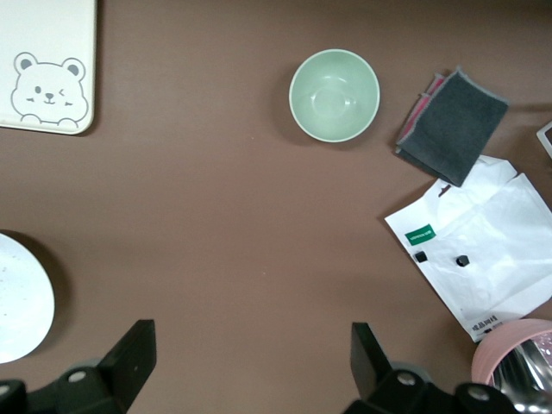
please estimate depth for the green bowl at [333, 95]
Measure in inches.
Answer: 19.2
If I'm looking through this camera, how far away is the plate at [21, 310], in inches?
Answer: 21.3
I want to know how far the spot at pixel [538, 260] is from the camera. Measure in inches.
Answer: 20.8
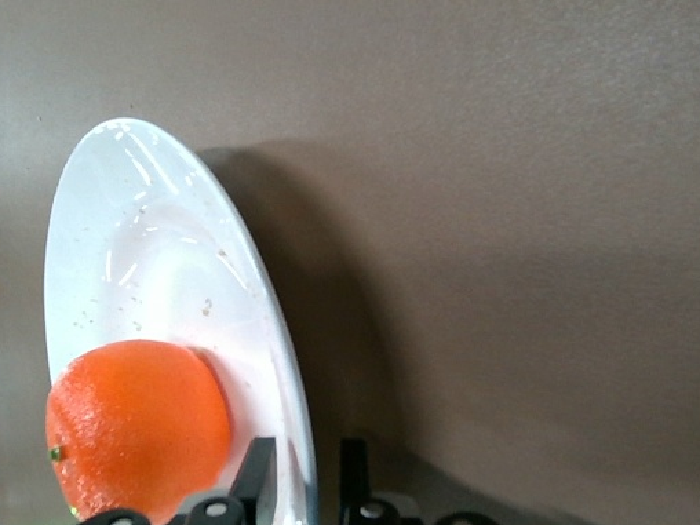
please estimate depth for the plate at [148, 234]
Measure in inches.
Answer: 9.2
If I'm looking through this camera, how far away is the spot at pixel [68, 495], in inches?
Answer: 7.4
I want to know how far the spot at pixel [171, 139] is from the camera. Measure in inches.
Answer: 6.7
